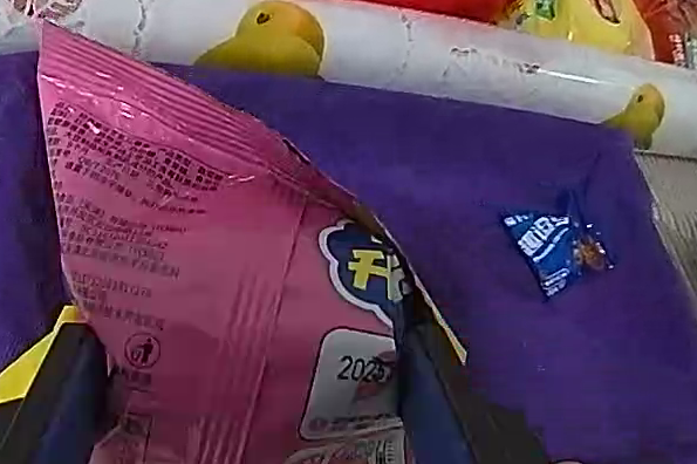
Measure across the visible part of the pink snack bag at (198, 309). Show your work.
Real size ≈ 5.2 cm
Endpoints: (80, 319), (405, 292)
Apparent size = sqrt((405 - 80)^2 + (319 - 292)^2) = 326 px
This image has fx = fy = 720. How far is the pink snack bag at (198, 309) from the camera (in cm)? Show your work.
Distance from the camera = focal length * real size / apparent size = 720 * 5.2 / 326 = 11.5 cm
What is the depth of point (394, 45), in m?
0.318
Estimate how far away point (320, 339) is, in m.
0.107
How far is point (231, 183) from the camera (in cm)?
11.6
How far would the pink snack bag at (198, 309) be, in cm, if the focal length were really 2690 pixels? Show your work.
Distance from the camera = focal length * real size / apparent size = 2690 * 5.2 / 326 = 42.9 cm
